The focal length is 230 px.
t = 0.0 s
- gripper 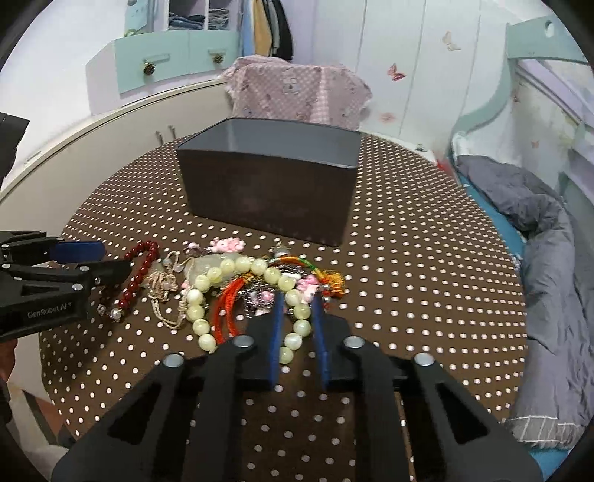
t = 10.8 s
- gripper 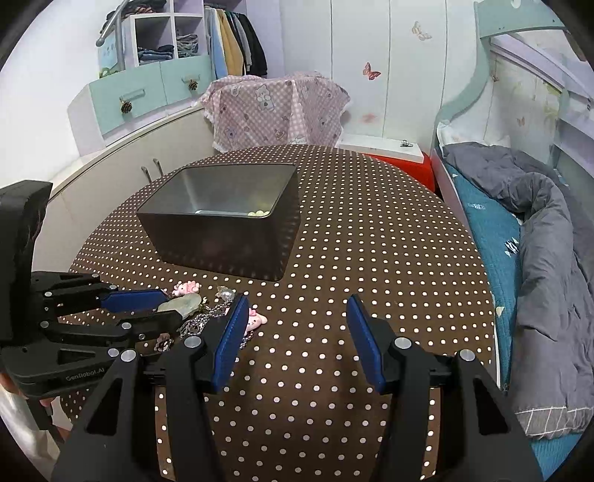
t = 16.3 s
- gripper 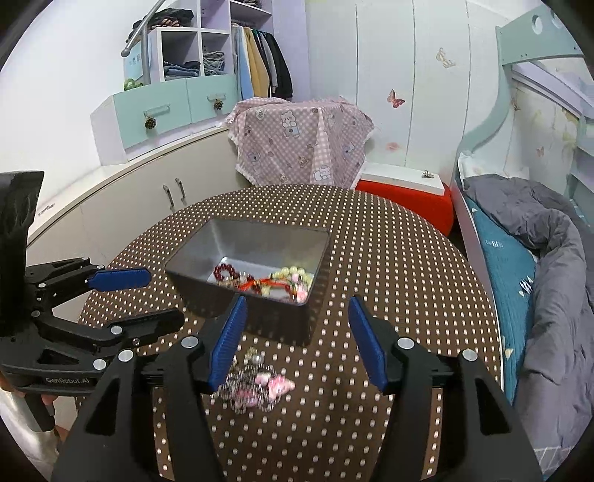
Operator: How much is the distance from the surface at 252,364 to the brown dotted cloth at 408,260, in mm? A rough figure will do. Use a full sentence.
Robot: The actual distance between the surface at 252,364 and the brown dotted cloth at 408,260 is close to 226 mm.
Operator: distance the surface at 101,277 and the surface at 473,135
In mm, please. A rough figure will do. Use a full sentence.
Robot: Taking depth into account, the surface at 101,277 and the surface at 473,135 are 1806 mm apart.
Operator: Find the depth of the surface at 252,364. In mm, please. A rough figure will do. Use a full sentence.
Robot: The camera sees the surface at 252,364 at a depth of 180 mm.
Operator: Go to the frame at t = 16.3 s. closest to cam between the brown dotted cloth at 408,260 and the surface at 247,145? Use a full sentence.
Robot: Between the brown dotted cloth at 408,260 and the surface at 247,145, the one more in the foreground is the brown dotted cloth at 408,260.
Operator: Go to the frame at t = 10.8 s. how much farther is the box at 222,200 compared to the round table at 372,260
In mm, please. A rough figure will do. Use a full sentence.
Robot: Behind the round table at 372,260, at a greater camera distance, sits the box at 222,200, by 57 mm.
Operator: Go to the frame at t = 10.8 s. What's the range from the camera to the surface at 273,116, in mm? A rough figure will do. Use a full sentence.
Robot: Measured from the camera, the surface at 273,116 is 928 mm away.
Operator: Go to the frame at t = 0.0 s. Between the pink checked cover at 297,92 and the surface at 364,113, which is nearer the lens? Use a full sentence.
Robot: Between the surface at 364,113 and the pink checked cover at 297,92, the one that comes first in depth is the pink checked cover at 297,92.
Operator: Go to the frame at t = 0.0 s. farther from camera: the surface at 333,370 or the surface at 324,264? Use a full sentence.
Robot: Of the pair the surface at 333,370 and the surface at 324,264, the one farther out is the surface at 324,264.
